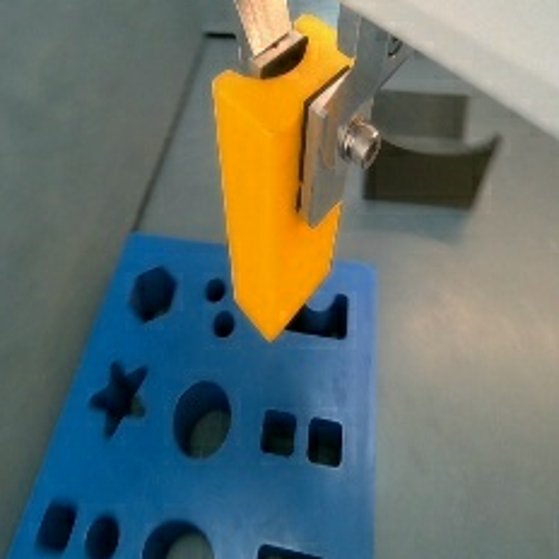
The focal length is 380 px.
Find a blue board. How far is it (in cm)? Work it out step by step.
Position in the image: (179, 418)
Endpoints: (68, 397), (372, 397)
Span in the image = 372 - 68 = 304 px
Real span ~ 22.8 cm
Distance = focal length * real span / span in the image = 380 * 22.8 / 304 = 28.5 cm
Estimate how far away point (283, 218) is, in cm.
14.0
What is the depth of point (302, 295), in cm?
18.7
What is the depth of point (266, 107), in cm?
11.8
